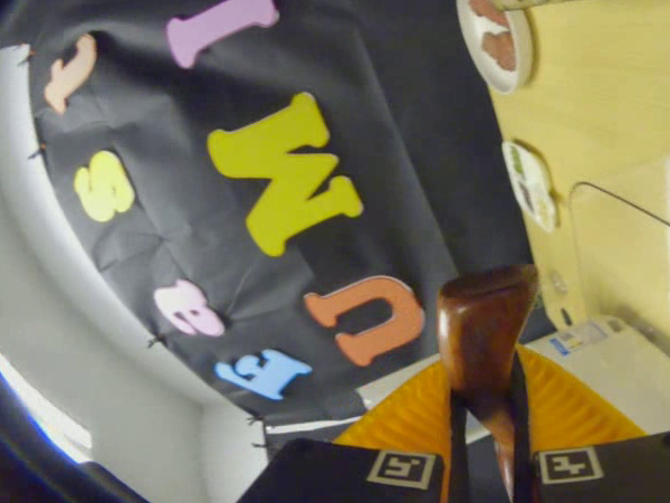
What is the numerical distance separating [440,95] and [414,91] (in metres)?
0.06

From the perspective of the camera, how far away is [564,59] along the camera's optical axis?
290 mm

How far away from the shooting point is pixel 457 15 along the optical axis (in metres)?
0.64

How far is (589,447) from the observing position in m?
0.05

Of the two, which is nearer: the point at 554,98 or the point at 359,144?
the point at 554,98

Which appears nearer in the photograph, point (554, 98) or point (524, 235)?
point (554, 98)

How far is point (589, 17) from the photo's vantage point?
0.20 m

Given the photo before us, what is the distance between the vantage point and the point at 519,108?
1.674ft

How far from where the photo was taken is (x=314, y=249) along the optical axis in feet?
3.16

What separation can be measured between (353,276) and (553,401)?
35.47 inches

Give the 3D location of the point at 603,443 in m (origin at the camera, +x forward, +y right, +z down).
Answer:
(0.057, 0.056, 0.057)

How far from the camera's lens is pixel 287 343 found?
3.684ft

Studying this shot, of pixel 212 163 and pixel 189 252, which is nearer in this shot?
pixel 212 163

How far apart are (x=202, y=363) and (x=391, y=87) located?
4.033ft

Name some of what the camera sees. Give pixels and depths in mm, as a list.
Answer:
- wooden spoon (484, 337): 90 mm

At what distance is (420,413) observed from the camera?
3.65 inches

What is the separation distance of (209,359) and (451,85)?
1273 mm

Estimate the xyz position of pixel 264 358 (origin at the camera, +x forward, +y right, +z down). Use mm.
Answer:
(1172, -270, 406)
